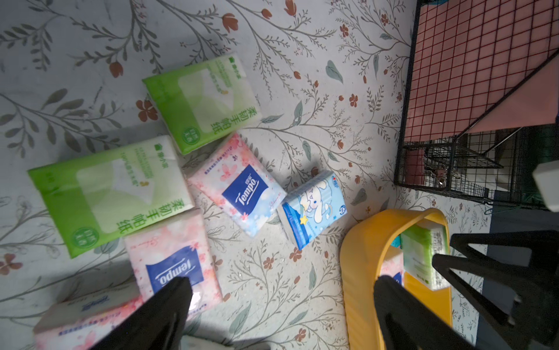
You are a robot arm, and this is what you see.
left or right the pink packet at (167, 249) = left
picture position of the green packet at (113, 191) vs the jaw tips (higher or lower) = higher
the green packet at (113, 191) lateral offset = 104mm to the left
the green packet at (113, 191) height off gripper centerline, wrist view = 24mm up
